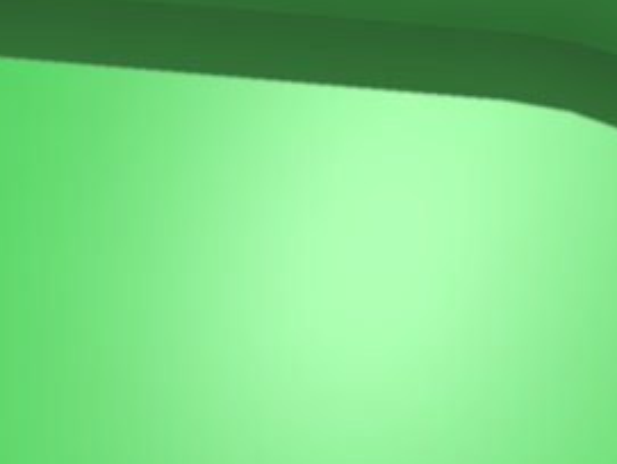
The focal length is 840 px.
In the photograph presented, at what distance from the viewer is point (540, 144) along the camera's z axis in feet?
0.797

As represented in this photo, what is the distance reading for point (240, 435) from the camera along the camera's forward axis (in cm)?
15.9

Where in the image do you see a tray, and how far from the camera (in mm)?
(171, 342), 172 mm

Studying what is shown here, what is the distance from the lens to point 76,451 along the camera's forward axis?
149 millimetres

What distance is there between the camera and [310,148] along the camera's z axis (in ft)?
0.743

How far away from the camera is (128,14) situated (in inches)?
10.28
